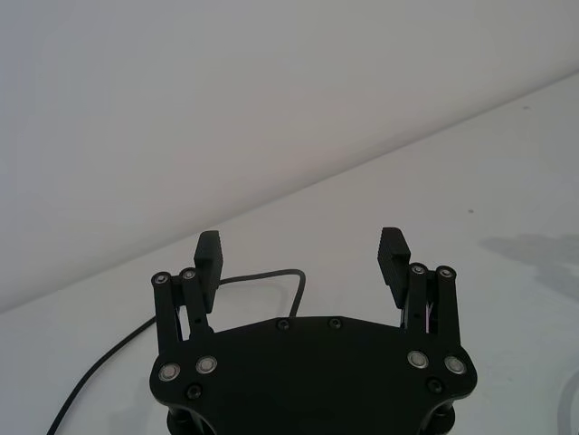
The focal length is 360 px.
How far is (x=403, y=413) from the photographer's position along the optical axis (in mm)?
90

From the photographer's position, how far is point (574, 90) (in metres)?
0.575

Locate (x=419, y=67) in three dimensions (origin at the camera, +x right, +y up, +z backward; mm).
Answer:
(192, 223, -521)

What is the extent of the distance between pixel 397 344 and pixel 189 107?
1.158ft

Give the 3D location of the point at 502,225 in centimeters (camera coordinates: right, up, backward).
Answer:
(21.9, -0.6, -36.1)

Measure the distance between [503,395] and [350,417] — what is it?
20.5cm

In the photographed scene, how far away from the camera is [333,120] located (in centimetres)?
48.1

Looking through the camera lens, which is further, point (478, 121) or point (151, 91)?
point (478, 121)

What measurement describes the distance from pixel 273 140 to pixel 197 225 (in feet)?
0.466

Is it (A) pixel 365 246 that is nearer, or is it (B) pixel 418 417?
(B) pixel 418 417

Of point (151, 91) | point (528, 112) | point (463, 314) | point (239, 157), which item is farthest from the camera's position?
point (528, 112)

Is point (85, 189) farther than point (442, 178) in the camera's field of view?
No

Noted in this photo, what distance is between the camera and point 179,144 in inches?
15.60

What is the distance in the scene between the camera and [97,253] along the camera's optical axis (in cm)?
40.0

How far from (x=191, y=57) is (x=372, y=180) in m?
0.276

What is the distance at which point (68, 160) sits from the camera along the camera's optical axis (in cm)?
35.0

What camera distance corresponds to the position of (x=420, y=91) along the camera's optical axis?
21.15 inches

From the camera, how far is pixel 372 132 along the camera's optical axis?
0.520m

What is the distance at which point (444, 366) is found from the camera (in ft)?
0.332

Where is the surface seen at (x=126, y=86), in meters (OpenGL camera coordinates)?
(-0.162, 0.132, -0.353)

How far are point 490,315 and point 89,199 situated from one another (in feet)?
1.294

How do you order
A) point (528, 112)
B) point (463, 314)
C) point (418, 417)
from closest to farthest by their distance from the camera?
point (418, 417), point (463, 314), point (528, 112)

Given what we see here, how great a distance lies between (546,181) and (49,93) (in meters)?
0.526
